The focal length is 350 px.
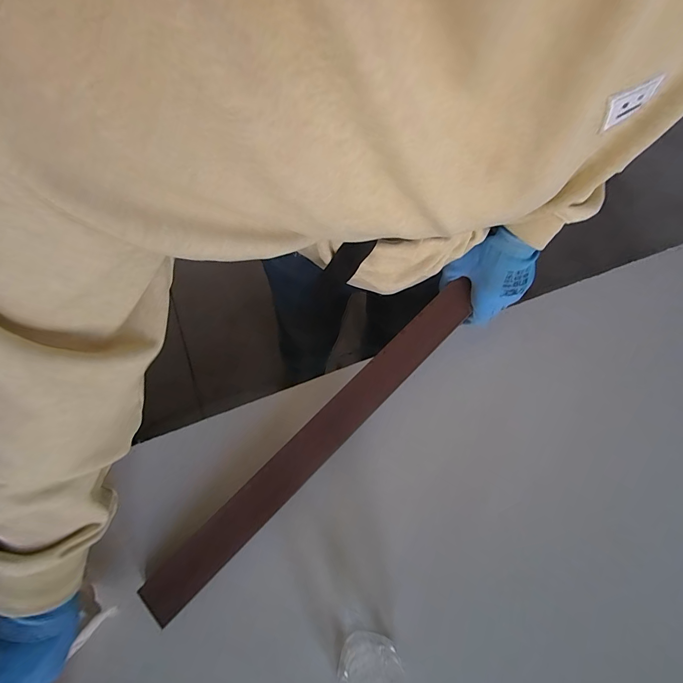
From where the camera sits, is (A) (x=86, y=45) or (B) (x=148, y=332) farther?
(B) (x=148, y=332)

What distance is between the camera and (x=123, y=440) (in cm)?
30.5

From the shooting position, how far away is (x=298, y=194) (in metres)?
0.204

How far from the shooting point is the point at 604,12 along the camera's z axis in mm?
149

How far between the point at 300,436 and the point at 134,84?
0.357m

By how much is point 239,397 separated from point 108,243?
3.590ft

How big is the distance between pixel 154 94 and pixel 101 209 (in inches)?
2.33

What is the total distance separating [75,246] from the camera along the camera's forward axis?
0.592 ft

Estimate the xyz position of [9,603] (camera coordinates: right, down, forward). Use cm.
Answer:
(-25.7, 20.3, 27.0)

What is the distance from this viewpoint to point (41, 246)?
175 mm

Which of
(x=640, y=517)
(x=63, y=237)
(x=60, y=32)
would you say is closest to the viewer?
(x=60, y=32)

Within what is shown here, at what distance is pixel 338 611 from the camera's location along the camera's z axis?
16.18 inches

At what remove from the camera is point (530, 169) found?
0.219 meters

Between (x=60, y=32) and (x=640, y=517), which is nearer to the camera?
(x=60, y=32)

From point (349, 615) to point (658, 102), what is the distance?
52.7 centimetres

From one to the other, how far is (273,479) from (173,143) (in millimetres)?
352

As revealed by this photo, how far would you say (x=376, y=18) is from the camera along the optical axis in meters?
0.145

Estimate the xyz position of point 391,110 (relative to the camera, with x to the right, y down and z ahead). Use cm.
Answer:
(2.5, -11.5, 17.4)

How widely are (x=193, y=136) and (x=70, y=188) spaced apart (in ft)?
0.195

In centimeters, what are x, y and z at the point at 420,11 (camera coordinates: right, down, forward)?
(3.5, -14.5, 15.3)

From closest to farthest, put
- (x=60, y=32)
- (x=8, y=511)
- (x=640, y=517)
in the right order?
1. (x=60, y=32)
2. (x=8, y=511)
3. (x=640, y=517)

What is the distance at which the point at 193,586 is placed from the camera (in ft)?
1.266

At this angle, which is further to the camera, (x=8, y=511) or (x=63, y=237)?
(x=8, y=511)
